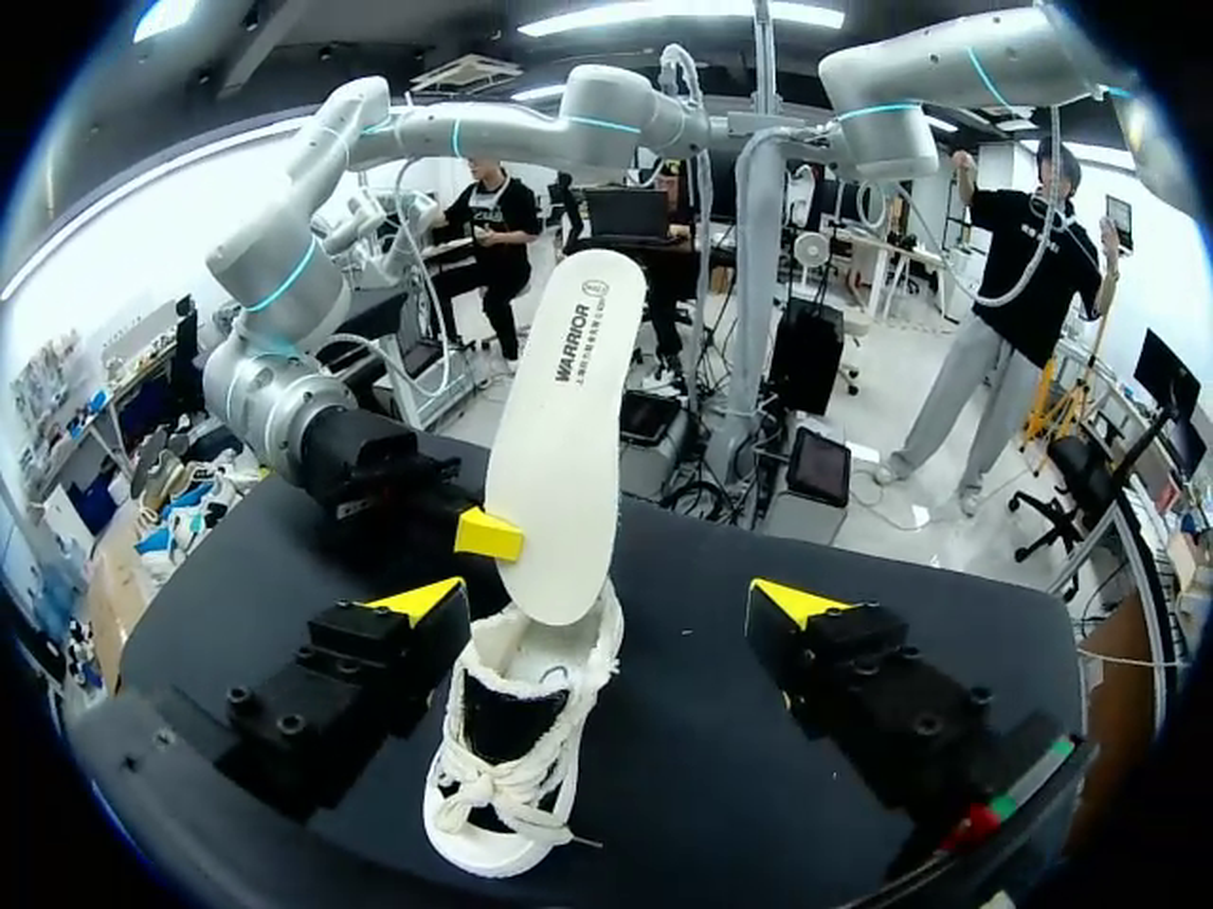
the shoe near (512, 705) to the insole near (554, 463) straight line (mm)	140
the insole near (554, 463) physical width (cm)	7.6
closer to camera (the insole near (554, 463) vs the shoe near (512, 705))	shoe
